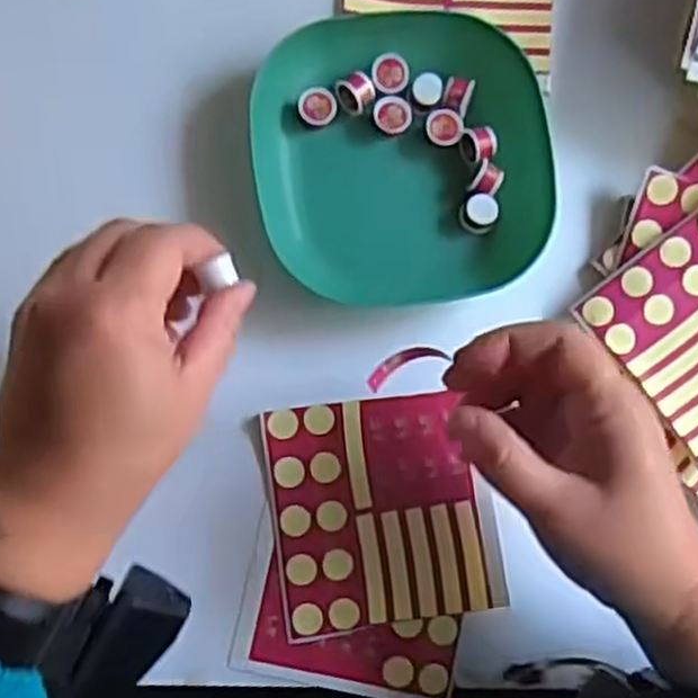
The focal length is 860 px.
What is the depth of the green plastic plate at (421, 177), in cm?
41.1
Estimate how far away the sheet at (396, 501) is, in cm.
40.4
